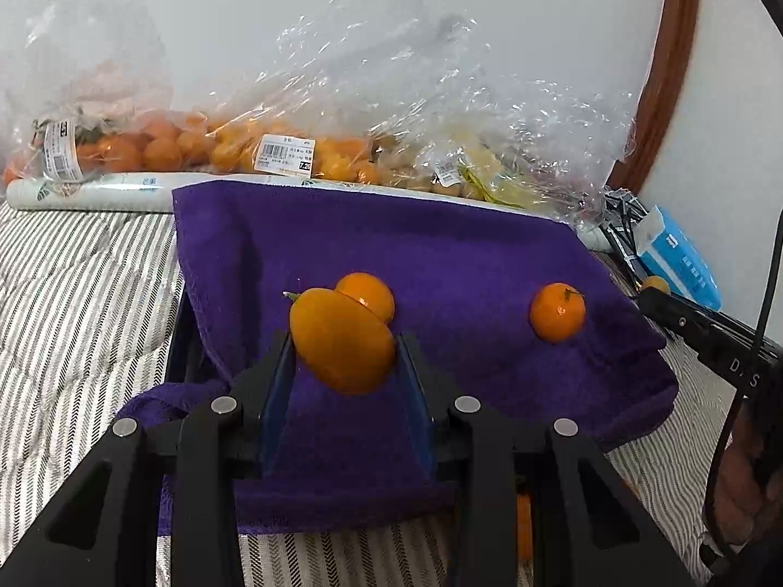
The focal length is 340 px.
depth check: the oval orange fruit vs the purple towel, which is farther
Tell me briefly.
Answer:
I'd go with the purple towel.
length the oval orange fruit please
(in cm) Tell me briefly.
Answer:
close to 4.1 centimetres
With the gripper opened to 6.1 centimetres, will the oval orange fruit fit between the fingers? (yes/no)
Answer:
Yes
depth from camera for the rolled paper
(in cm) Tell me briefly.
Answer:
22.1 centimetres or so.
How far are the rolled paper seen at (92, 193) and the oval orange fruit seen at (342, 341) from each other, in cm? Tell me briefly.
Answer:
About 25.1 centimetres.
